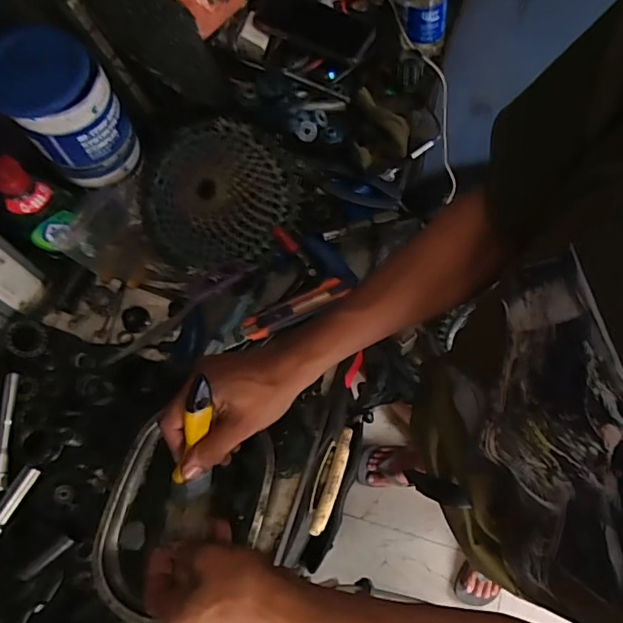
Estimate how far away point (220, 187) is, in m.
0.582
